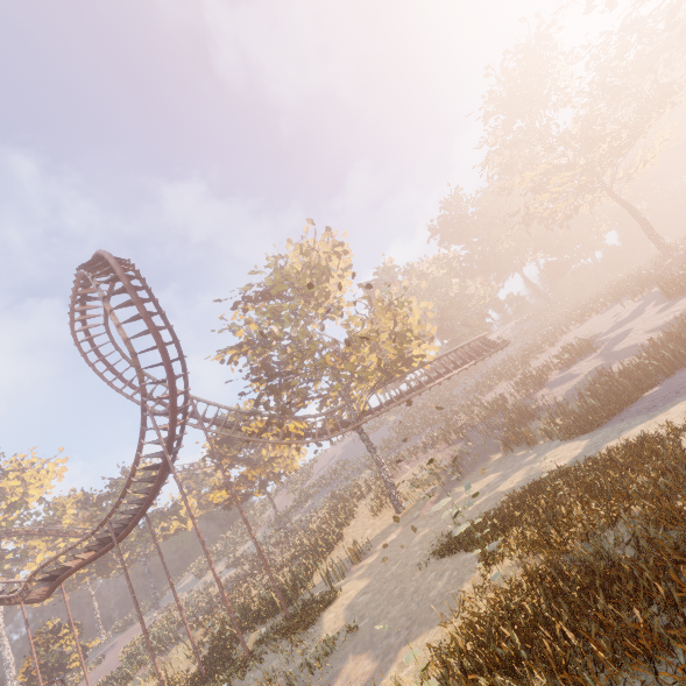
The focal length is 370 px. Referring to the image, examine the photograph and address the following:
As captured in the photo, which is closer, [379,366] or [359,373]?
[379,366]

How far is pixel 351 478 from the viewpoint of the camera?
1780 inches

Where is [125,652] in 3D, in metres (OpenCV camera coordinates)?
(-23.88, 34.02, 40.73)

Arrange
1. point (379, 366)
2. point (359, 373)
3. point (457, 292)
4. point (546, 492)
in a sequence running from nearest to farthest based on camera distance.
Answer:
point (546, 492) < point (379, 366) < point (359, 373) < point (457, 292)

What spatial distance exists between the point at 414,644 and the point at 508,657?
12.4 ft

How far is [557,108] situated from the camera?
127ft

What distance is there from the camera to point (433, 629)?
8199 millimetres

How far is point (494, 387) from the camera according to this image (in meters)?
41.7

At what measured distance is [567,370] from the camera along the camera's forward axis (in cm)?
2787

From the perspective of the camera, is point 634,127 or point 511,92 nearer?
point 634,127

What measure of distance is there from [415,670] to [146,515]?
804 inches

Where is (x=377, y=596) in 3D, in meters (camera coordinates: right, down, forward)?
(1.22, 8.87, 12.88)

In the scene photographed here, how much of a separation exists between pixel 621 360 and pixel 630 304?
1319cm

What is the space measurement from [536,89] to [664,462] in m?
41.3

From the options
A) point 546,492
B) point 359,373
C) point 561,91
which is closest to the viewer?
point 546,492

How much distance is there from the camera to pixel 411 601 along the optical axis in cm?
1062

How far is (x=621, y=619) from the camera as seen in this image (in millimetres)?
4907

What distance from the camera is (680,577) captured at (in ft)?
16.7

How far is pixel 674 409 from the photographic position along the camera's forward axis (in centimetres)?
1190

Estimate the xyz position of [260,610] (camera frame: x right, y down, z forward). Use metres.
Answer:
(-4.73, 15.34, 21.18)

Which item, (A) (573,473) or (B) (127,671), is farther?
(B) (127,671)

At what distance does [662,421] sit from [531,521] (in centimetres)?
597

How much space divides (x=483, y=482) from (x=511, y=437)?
12.9ft
